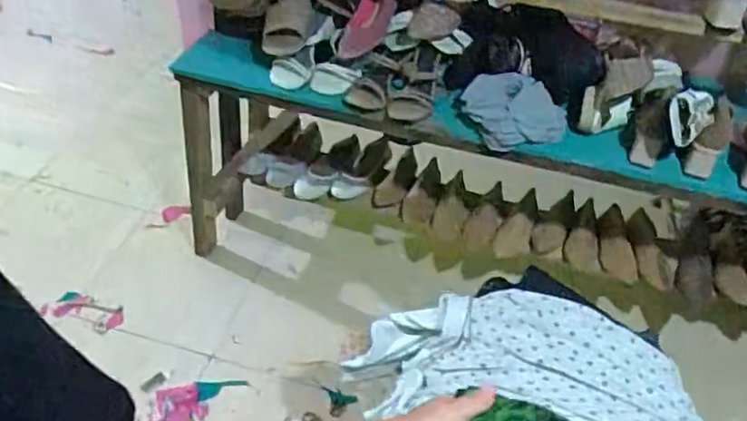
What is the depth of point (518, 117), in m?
1.194
